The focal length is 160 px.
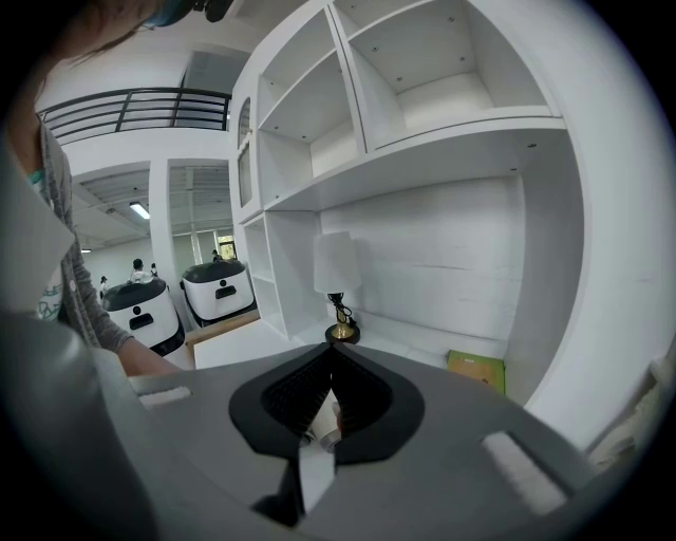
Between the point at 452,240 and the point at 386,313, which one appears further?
the point at 386,313

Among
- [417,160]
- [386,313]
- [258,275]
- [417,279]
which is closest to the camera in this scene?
[417,160]

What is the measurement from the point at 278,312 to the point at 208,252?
4049 millimetres

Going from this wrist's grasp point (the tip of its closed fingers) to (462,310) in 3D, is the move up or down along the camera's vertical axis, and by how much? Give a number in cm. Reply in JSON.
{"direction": "down", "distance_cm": 6.5}

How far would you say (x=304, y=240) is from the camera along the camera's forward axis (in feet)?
2.052

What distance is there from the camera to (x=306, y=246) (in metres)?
0.634

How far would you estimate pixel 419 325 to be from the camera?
464mm

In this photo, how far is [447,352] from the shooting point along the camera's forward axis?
39.6 cm

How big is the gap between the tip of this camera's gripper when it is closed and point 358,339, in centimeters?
47.9

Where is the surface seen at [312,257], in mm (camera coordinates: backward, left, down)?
(-656, 101, -45)

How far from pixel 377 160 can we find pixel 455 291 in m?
0.389

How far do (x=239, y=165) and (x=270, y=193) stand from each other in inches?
12.20

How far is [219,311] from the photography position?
1.051 metres

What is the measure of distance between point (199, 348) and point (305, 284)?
0.575 metres

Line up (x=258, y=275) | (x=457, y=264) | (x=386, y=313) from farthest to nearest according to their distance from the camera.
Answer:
(x=258, y=275), (x=386, y=313), (x=457, y=264)

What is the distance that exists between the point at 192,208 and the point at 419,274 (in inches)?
171.99

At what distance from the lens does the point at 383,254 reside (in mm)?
515

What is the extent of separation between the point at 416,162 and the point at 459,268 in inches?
11.77

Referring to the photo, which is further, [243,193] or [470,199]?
[243,193]

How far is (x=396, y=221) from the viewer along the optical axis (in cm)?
46.1

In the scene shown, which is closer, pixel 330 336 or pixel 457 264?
pixel 457 264

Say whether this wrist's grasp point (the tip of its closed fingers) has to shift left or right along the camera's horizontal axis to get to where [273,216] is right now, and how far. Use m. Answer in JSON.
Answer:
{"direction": "left", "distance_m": 0.214}

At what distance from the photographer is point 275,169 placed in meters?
0.509

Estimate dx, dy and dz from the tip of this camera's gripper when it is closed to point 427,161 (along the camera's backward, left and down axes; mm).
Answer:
(-113, -160, -234)

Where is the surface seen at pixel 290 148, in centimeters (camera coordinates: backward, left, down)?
(-54.1, 18.2, -47.9)

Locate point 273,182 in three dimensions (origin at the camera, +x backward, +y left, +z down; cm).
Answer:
(-50.8, 22.5, -30.5)

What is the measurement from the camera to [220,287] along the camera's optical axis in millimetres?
1054
